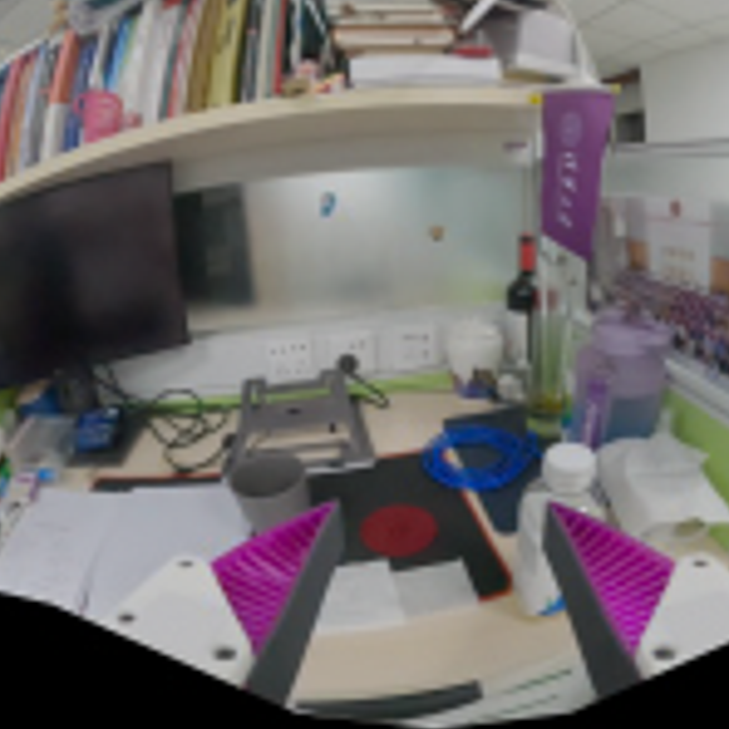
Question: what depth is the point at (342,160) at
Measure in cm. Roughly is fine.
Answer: 68 cm

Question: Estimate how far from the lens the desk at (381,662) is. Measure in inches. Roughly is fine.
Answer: 12 in

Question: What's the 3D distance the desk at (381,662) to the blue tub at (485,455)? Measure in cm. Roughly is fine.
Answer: 36 cm

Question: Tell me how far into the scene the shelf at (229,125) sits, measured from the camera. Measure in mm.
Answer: 453 mm

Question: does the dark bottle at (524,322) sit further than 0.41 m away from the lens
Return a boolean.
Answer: true

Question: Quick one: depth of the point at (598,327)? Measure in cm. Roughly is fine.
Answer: 42 cm

